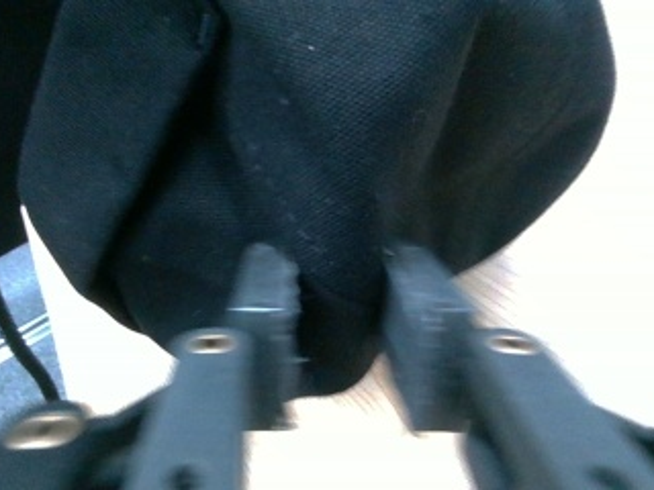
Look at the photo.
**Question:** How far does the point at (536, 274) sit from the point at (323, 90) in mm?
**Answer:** 185 mm.

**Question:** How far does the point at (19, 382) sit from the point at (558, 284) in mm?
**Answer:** 1223 mm.

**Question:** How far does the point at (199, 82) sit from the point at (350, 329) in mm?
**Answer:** 63 mm.

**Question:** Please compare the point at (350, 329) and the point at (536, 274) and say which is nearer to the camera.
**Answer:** The point at (350, 329).

